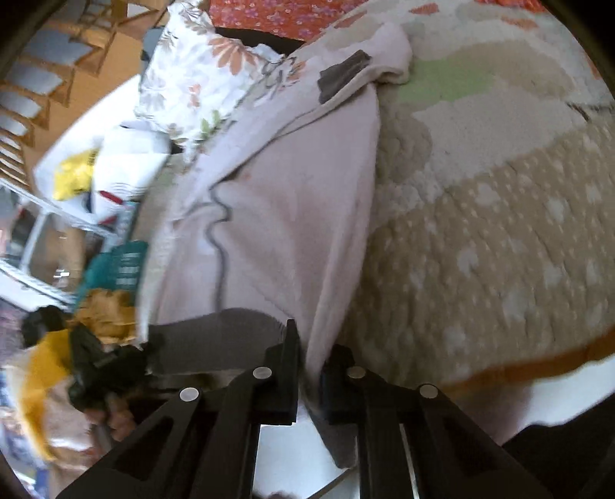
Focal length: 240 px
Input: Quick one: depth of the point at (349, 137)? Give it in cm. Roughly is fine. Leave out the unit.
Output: 16
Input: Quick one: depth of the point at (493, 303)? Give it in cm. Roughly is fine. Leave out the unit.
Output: 8
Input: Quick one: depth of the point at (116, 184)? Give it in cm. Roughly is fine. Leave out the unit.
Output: 70
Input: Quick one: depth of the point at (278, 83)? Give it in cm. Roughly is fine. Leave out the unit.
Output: 34
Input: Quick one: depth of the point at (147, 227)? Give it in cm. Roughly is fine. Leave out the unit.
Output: 73
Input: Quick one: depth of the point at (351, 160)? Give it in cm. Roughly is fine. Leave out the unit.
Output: 15
